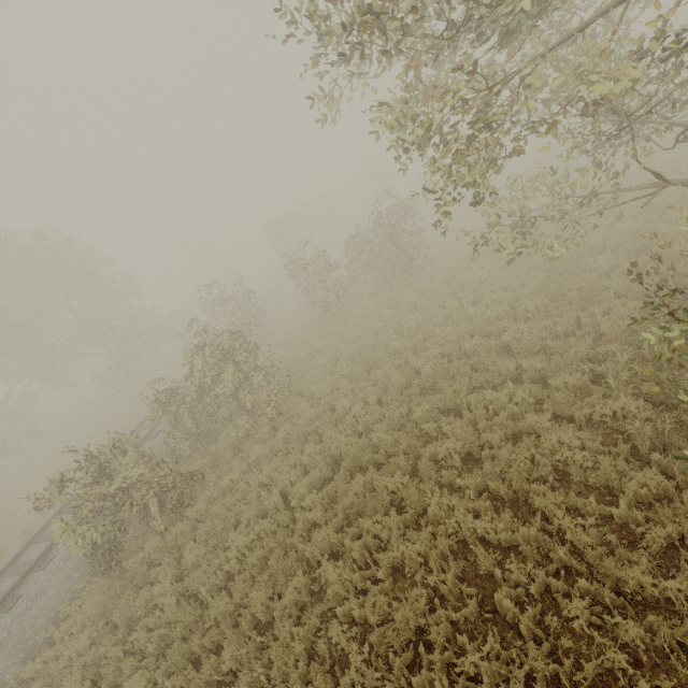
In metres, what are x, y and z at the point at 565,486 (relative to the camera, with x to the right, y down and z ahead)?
(3.93, 2.52, 6.09)

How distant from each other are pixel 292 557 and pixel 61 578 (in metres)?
7.34

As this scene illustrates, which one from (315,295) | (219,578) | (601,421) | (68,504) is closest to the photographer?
(601,421)

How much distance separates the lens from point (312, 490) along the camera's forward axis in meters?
8.09

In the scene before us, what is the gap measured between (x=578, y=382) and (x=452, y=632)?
5.42m

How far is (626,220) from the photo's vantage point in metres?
12.5

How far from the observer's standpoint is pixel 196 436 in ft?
40.0

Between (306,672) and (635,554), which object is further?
(306,672)

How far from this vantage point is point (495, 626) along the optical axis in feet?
16.1

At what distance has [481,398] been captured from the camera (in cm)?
841

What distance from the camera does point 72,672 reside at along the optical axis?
6715 mm

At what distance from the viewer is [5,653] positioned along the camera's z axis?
800cm

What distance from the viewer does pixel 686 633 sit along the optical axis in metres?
3.82

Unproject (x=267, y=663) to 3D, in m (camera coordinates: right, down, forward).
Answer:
(-1.26, 5.23, 5.62)

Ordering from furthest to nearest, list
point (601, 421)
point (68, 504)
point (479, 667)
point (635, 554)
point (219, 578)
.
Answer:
1. point (68, 504)
2. point (219, 578)
3. point (601, 421)
4. point (635, 554)
5. point (479, 667)

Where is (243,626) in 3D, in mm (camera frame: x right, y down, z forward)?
(-1838, 5159, 6289)

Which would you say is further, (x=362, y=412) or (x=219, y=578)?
(x=362, y=412)

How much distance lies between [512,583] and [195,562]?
681 centimetres

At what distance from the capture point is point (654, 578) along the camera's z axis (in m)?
4.57

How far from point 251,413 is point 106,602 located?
597cm

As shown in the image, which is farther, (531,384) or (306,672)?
(531,384)

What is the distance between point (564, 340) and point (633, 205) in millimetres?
8518
